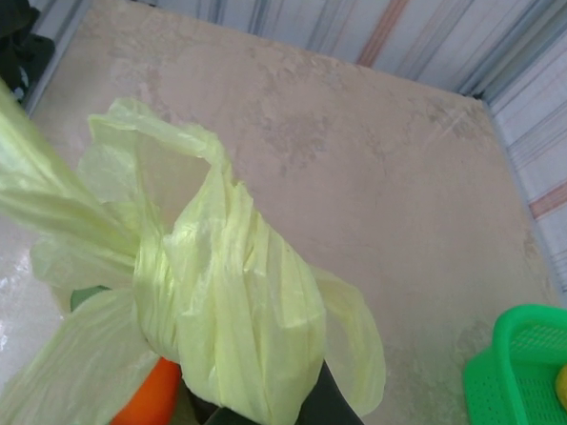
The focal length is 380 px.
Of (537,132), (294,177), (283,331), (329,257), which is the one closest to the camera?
(283,331)

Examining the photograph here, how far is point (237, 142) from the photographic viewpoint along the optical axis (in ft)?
1.612

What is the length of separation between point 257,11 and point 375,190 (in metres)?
0.397

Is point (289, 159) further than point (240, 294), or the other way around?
point (289, 159)

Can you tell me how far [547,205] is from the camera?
61.0cm

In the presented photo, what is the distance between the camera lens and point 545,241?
59.7 cm

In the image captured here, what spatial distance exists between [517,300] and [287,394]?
0.540 m

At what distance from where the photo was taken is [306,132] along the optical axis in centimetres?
54.0

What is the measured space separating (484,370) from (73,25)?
2.148 feet

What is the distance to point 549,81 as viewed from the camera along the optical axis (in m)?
0.648

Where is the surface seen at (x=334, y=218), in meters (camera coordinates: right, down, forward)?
(0.065, 0.008, 0.475)

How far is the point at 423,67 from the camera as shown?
0.755 metres

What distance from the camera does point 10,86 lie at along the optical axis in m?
0.400

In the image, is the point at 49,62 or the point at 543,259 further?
the point at 543,259

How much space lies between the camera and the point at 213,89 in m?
0.529

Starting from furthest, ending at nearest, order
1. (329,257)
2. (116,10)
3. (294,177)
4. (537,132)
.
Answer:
(537,132) → (116,10) → (294,177) → (329,257)

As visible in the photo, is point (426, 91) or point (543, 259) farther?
point (426, 91)

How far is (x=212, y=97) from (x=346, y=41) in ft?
1.097

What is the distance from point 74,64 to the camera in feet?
1.562

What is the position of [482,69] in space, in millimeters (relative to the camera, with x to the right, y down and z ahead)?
(400, -288, 750)

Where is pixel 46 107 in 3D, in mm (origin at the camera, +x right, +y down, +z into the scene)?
(-275, -122, 431)

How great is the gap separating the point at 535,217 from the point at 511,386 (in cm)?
40.6

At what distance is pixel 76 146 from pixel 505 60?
75.7cm
